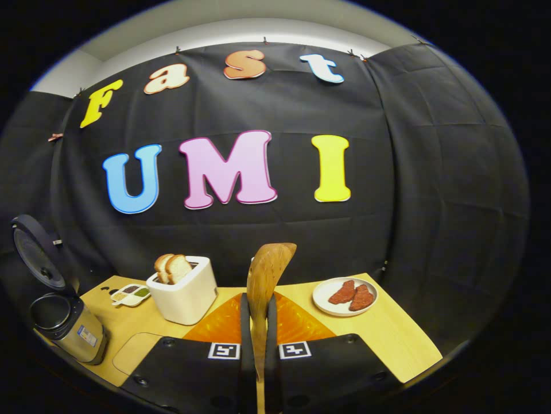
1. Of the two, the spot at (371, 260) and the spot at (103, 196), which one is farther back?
The spot at (371, 260).
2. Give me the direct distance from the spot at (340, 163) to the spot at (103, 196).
43.1 inches.
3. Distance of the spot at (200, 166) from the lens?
26.5 inches.
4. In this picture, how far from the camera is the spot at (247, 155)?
27.4 inches.
